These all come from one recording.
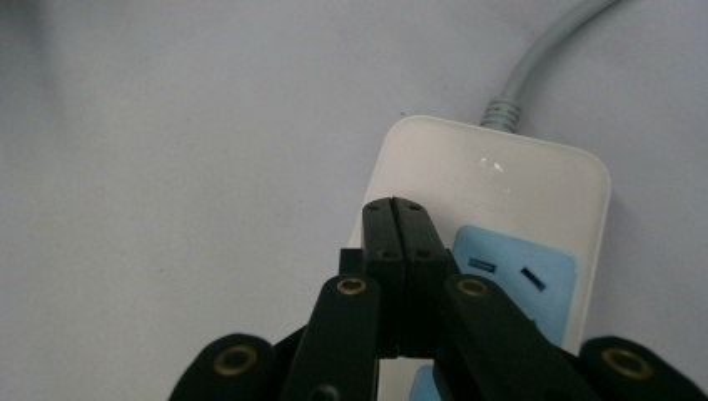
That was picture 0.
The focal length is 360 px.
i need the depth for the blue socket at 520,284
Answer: 10.3 centimetres
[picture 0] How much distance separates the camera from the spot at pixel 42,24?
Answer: 22.4 centimetres
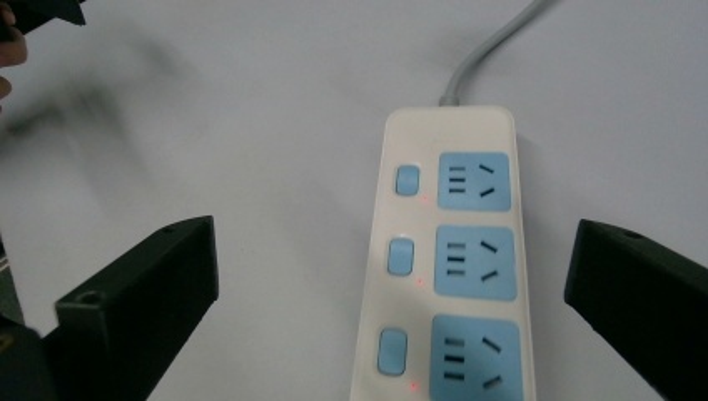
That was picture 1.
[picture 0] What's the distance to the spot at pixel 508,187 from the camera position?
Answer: 11.1 centimetres
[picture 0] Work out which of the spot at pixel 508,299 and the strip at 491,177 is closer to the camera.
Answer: The spot at pixel 508,299
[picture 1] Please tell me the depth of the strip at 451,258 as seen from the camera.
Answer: 16.4 centimetres
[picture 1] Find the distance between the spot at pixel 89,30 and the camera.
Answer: 40.1 centimetres
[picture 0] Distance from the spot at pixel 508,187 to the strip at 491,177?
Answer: 0.6 centimetres
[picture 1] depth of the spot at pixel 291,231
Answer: 22.1 centimetres
